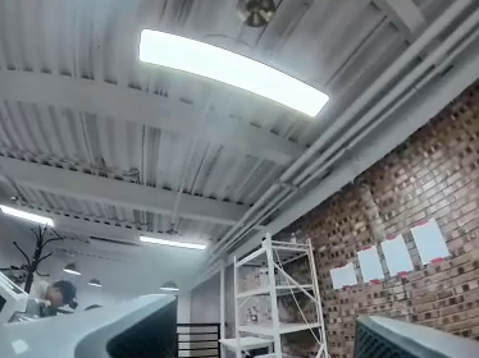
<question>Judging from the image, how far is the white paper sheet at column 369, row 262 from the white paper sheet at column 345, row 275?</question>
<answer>30.1cm</answer>
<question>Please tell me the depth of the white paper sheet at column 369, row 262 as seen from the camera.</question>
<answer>155.9cm</answer>
